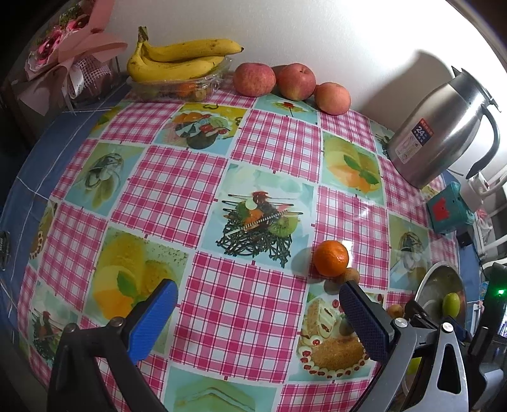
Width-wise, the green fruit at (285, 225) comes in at 2 centimetres.
